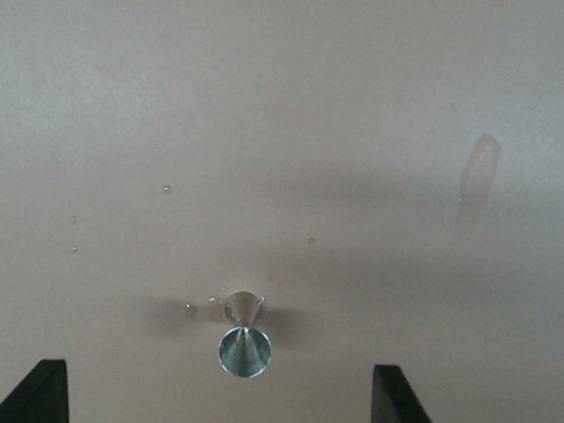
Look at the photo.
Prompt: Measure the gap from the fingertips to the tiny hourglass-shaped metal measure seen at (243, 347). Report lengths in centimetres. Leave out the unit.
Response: 32.0

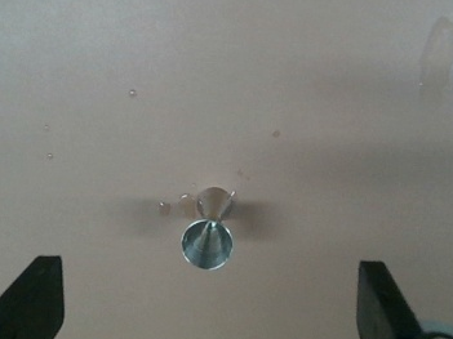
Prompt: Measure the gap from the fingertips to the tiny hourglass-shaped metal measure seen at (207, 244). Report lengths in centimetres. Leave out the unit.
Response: 31.8

